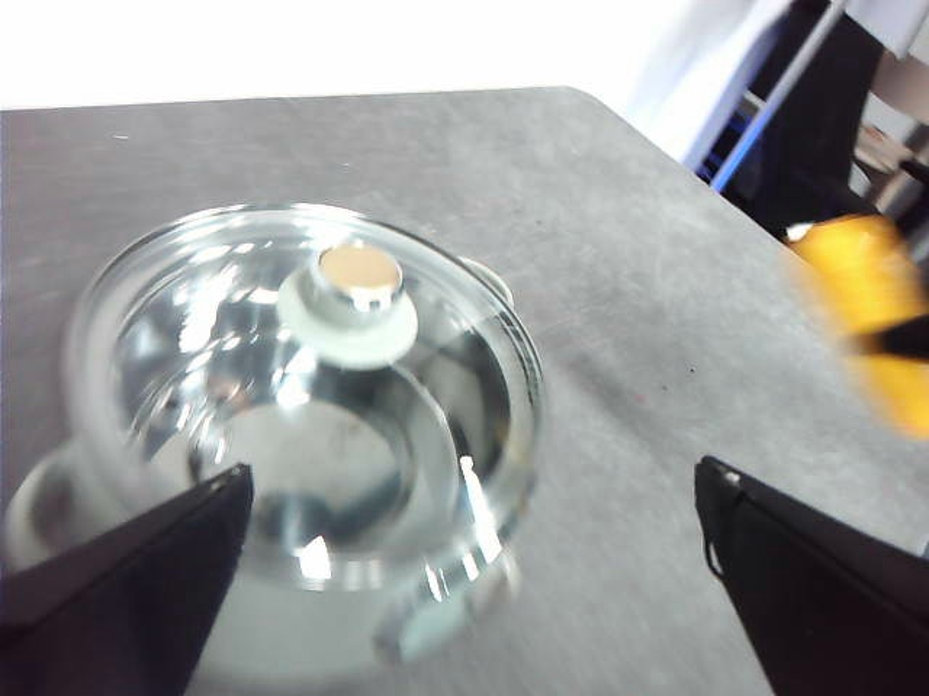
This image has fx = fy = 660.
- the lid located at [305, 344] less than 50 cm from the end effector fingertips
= Yep
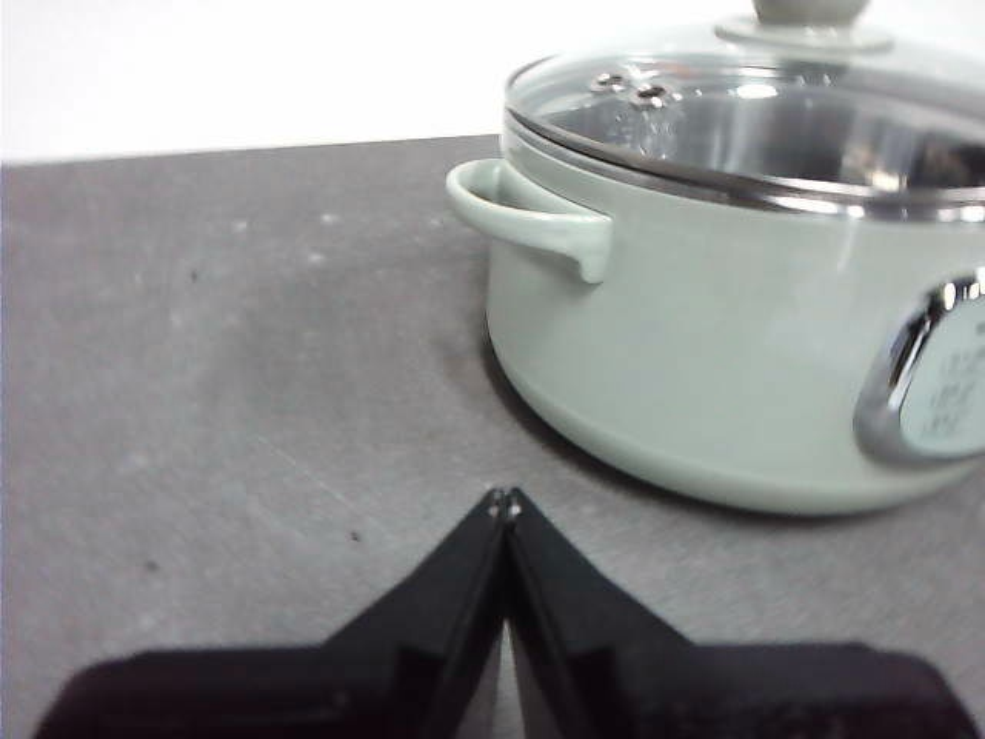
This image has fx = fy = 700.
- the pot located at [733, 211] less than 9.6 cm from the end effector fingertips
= Nope
